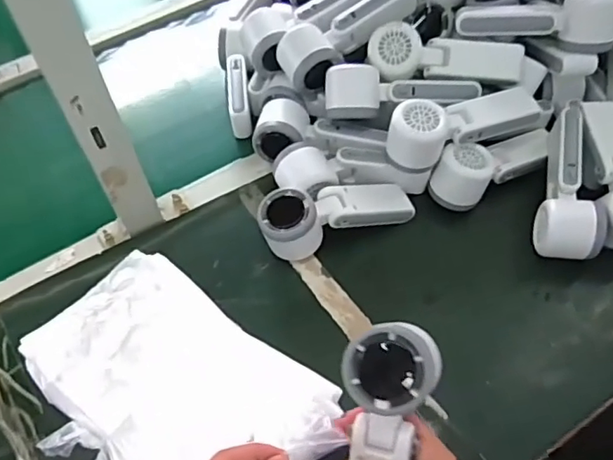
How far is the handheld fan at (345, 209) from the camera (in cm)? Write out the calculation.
Endpoints: (263, 239), (399, 188)
Physical span ≈ 15.1 cm
Span in pixels = √((399 - 263)² + (239 - 188)²) = 145 px
Focal length ≈ 560 px
Depth = focal length × physical span / span in pixels = 560 × 15.1 / 145 = 58.3 cm
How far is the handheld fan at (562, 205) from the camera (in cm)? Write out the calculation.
Endpoints: (579, 103), (557, 260)
Physical span ≈ 17.0 cm
Span in pixels = √((579 - 557)² + (260 - 103)²) = 159 px
Depth = focal length × physical span / span in pixels = 560 × 17.0 / 159 = 59.9 cm
